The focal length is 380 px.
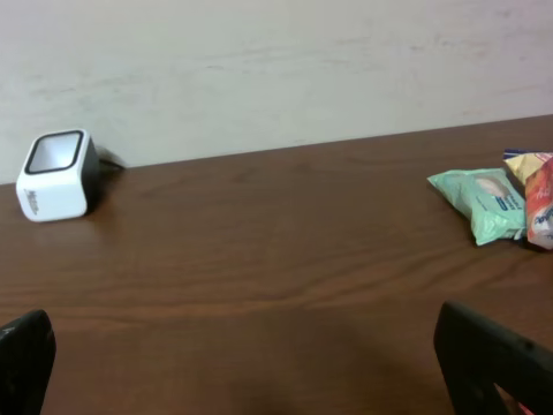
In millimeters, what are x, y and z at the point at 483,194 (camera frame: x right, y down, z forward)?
(207, -13, 399)

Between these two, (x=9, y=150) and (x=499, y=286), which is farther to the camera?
(x=9, y=150)

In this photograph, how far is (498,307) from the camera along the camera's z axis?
0.31 m

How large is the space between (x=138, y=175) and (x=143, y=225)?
0.15 m

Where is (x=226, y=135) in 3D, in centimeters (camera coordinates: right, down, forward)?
(-7.9, -11.2, 57.7)

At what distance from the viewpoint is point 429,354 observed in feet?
0.91

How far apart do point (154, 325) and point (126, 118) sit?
356 mm

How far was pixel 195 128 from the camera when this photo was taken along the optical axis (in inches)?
22.33

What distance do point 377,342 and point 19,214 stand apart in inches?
19.79

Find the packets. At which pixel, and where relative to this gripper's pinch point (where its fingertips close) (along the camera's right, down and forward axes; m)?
(530, 202), offset (0.248, -0.039, 0.281)

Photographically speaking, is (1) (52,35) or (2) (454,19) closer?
(1) (52,35)

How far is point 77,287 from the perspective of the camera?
361 millimetres

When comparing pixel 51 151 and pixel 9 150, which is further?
pixel 9 150

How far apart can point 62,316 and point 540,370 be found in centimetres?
36.4

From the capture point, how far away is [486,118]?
606mm

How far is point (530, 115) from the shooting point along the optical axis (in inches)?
24.11

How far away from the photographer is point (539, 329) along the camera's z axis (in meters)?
0.29

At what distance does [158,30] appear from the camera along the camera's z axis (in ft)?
1.61
